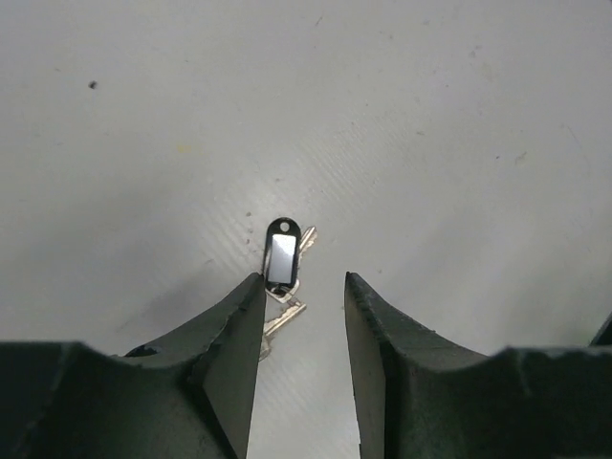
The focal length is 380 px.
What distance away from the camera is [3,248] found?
0.191 m

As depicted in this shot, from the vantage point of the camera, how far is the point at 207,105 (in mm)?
228

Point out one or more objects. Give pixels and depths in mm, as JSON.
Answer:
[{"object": "black-tagged key", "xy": [283, 256], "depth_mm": 238}]

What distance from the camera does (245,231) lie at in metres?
0.231

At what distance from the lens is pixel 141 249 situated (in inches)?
8.34

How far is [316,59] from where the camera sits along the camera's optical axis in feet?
0.828

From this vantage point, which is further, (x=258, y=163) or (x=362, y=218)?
(x=362, y=218)

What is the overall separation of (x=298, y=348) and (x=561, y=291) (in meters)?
0.234

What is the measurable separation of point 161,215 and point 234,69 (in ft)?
0.335

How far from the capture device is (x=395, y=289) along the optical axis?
0.263m

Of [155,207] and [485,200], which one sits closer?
[155,207]

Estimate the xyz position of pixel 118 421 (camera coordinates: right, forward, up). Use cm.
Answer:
(-2.1, 4.1, -2.1)

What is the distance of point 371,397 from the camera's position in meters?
0.086

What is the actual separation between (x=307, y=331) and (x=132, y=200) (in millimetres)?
132

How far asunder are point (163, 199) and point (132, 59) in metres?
0.083

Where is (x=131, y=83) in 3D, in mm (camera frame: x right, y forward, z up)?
(-101, 214, 86)

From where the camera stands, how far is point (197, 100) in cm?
22.6

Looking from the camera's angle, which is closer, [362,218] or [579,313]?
[362,218]
